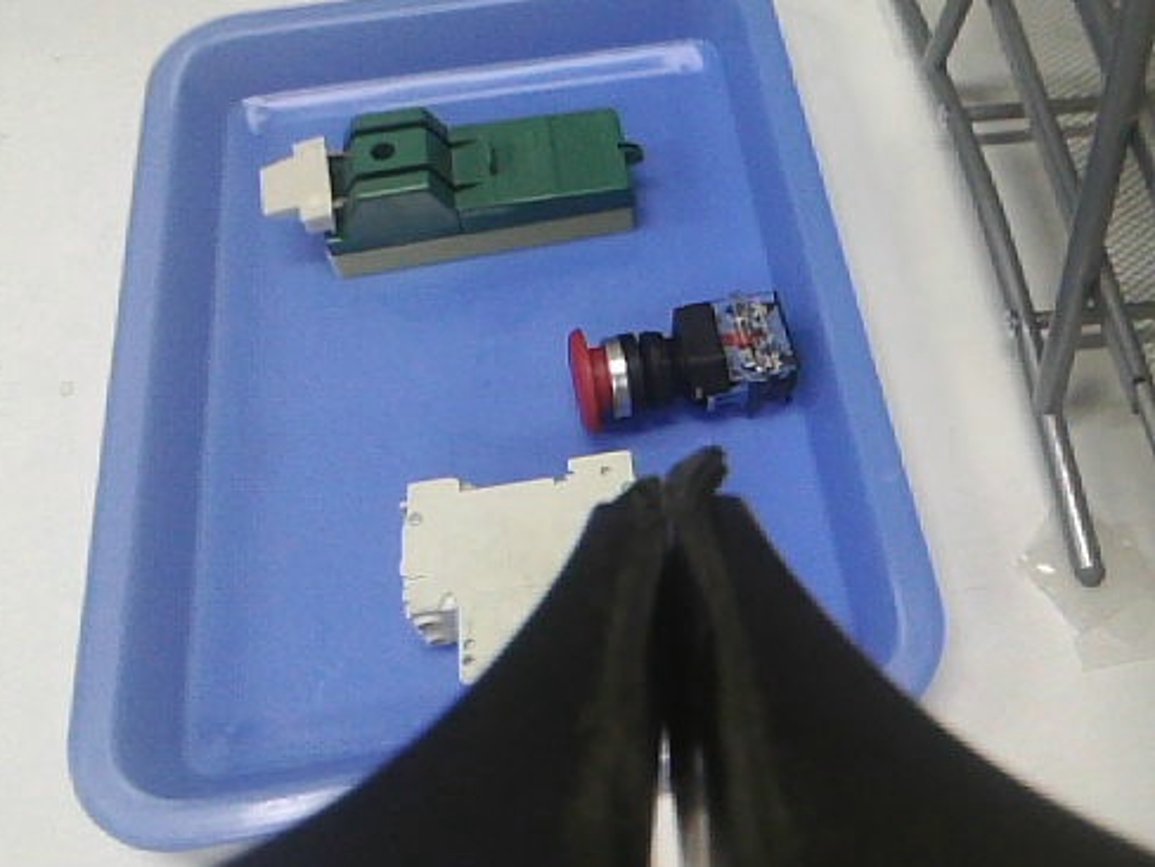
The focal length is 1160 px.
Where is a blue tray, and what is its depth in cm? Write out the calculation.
Location: (252, 669)
Endpoints: (103, 456), (853, 294)
Size in pixels = sqrt((853 - 103)^2 + (456 - 294)^2) = 767 px
True size: about 25.8 cm
Depth = focal length * true size / size in pixels = 1160 * 25.8 / 767 = 39.0 cm
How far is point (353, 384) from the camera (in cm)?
42.7
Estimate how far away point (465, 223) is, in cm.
43.5
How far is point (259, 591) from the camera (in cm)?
38.7
